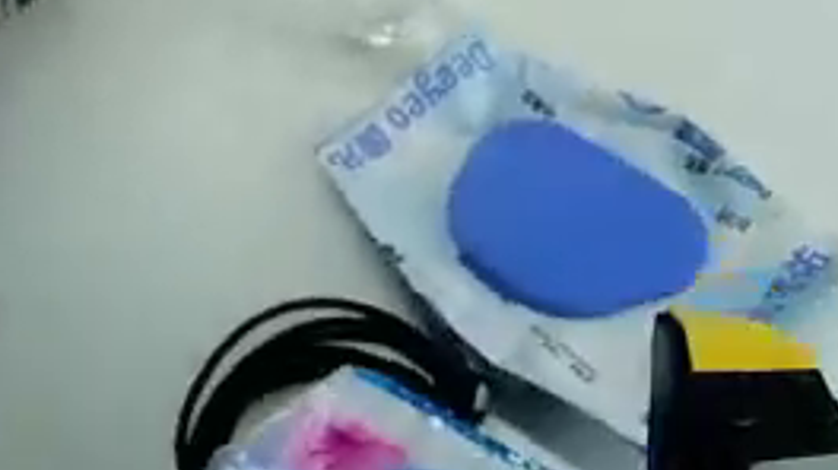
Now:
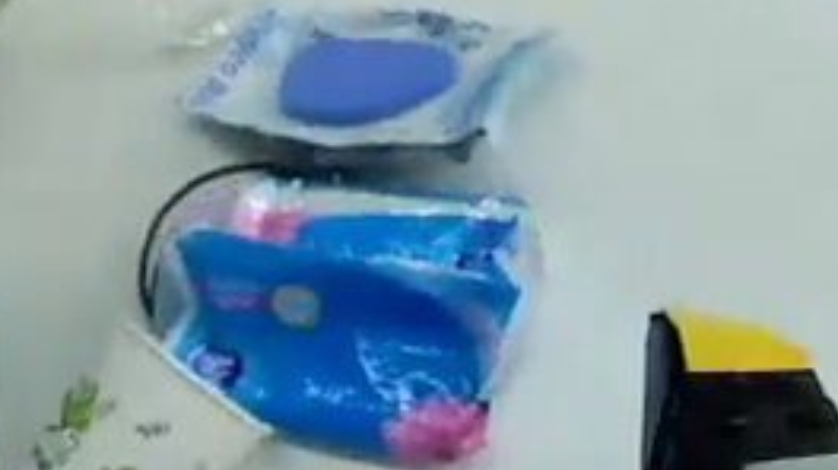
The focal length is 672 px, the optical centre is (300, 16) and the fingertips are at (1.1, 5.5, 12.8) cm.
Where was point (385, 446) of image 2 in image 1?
out of view
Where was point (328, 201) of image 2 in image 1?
[447, 451]
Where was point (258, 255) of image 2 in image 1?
out of view
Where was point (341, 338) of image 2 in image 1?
out of view
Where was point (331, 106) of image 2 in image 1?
[510, 265]
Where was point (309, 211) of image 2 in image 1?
[415, 458]
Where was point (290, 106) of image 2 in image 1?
[459, 232]
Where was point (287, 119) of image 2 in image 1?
[449, 253]
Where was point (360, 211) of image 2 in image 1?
out of view
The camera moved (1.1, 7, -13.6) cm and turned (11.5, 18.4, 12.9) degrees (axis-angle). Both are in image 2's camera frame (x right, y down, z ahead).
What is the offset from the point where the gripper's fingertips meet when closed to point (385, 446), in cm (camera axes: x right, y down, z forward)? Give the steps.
Match in image 1: out of view, so can't triangulate
Depth ≈ 19.7 cm
Right of the camera ≈ 2.9 cm
Down from the camera ≈ 14.9 cm
From the fingertips = (right, down, depth) − fingertips = (2.9, 14.9, 19.7) − (1.1, 5.5, 12.8) = (1.8, 9.4, 6.9) cm
Between the fingers? no
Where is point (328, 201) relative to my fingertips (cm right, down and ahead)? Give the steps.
Match in image 1: (447, 451)
Lens distortion: too large to triangulate
Depth ≈ 27.9 cm
Right of the camera ≈ 1.2 cm
Down from the camera ≈ 7.9 cm
From the fingertips = (right, down, depth) − fingertips = (1.2, 7.9, 27.9) − (1.1, 5.5, 12.8) = (0.1, 2.4, 15.1) cm
Between the fingers? no
